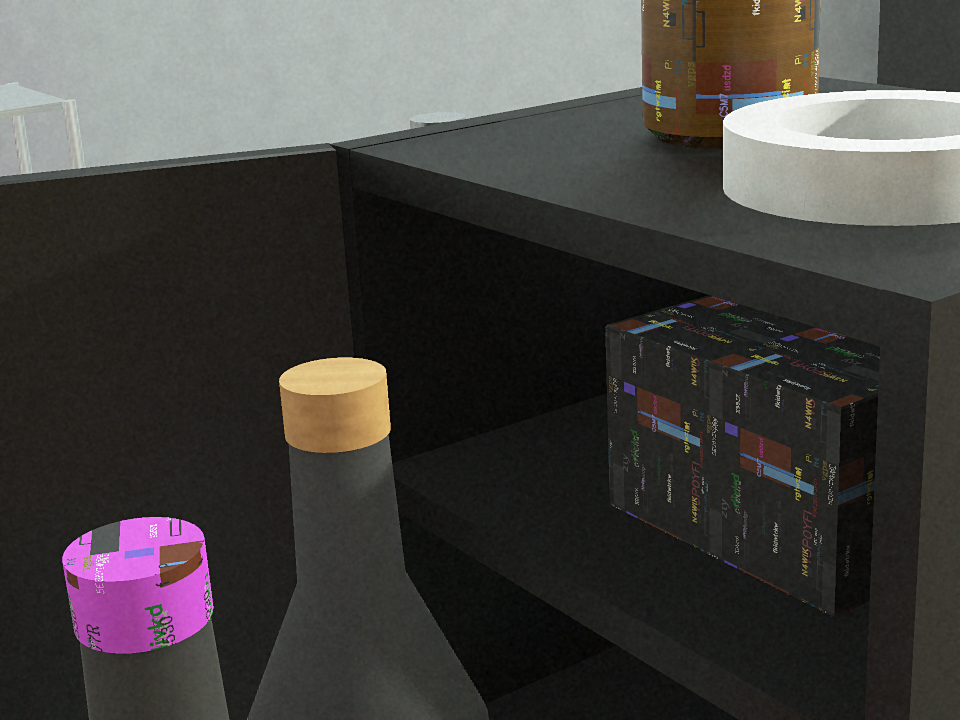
As far as I can tell, the box at pixel (749, 443) is 54.5 cm from the camera.
The depth at the point at (17, 681) is 67.7 cm.
The estimated depth of the point at (713, 536) from the camera is 57.6 cm.
Out of the point at (766, 228) and the point at (273, 634), closest to the camera is the point at (766, 228).
